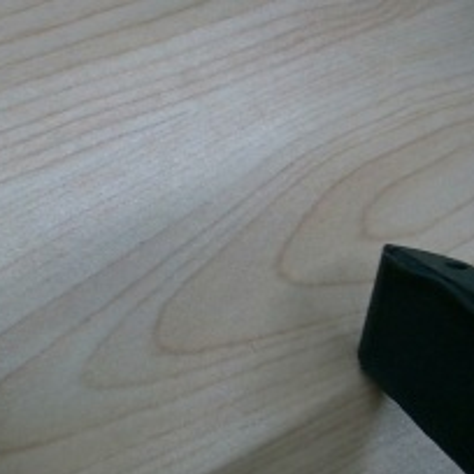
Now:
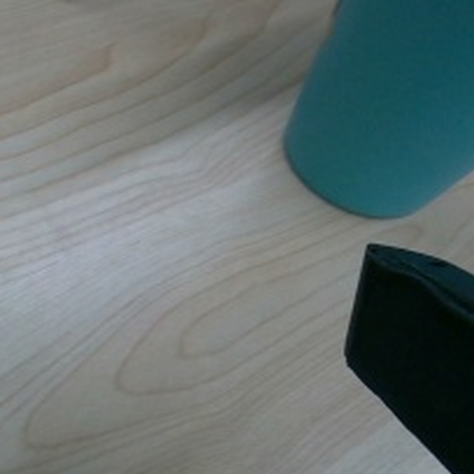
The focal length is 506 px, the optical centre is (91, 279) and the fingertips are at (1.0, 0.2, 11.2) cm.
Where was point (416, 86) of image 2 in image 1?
out of view
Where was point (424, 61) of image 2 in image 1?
out of view
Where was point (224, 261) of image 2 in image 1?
[416, 114]
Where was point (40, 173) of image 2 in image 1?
[155, 2]
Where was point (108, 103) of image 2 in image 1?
out of view
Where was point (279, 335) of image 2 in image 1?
out of view
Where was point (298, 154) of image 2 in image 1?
out of view
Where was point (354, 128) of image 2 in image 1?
out of view
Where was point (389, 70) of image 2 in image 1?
out of view
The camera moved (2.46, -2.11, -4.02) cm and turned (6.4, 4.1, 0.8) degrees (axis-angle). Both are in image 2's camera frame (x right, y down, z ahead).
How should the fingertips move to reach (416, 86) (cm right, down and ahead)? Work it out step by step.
Same point in image 1: out of view, so can't triangulate
Depth ≈ 14.6 cm
Right of the camera = (x - centre x) × depth / focal length = (416 - 91) × 14.6 / 506 = 9.4 cm
Down from the camera = (y - centre y) × depth / focal length = (86 - 279) × 14.6 / 506 = -5.6 cm
Offset = (right, down, depth) - fingertips = (9.4, -5.6, 14.6) - (1.0, 0.2, 11.2) = (8.4, -5.8, 3.4) cm
Between the fingers? no
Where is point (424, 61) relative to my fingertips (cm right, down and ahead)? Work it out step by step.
Same point in image 1: out of view, so can't triangulate
Depth ≈ 14.0 cm
Right of the camera = (x - centre x) × depth / focal length = (424 - 91) × 14.0 / 506 = 9.2 cm
Down from the camera = (y - centre y) × depth / focal length = (61 - 279) × 14.0 / 506 = -6.0 cm
Offset = (right, down, depth) - fingertips = (9.2, -6.0, 14.0) - (1.0, 0.2, 11.2) = (8.2, -6.2, 2.8) cm
Between the fingers? no
